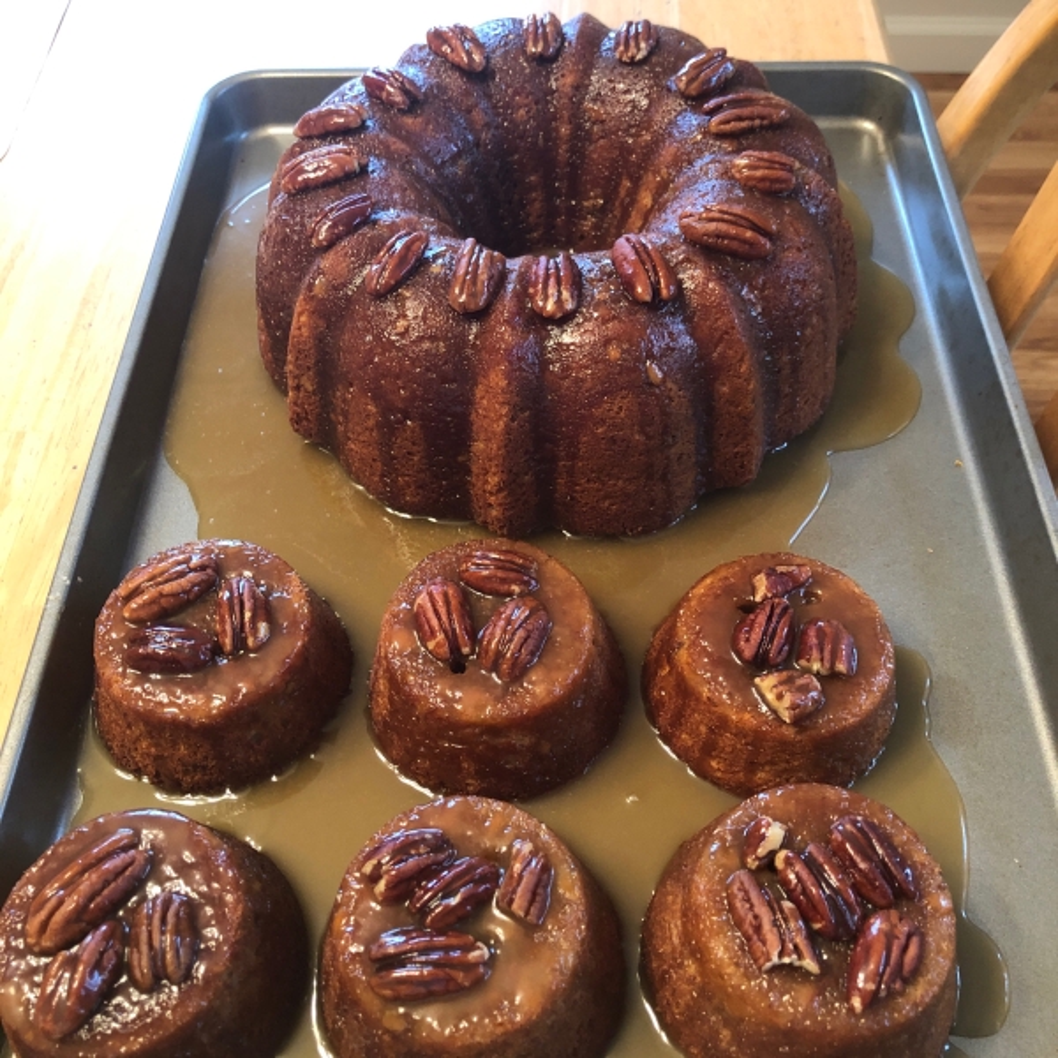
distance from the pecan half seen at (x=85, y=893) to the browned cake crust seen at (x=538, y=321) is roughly 23cm
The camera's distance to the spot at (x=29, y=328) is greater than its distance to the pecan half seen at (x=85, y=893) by 22cm.
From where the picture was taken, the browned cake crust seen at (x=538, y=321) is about 51cm away.
